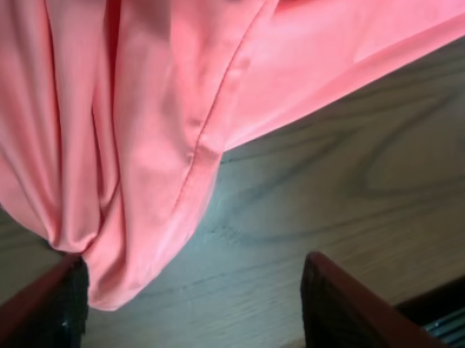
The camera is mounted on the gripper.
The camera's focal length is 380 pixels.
- TCP to the pink cloth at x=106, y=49, side/vertical/depth components, in millimetres?
= 28 left / 40 up / 66 forward
